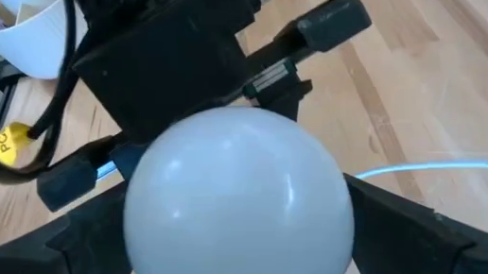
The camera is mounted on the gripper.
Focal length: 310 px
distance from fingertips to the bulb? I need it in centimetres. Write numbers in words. four centimetres
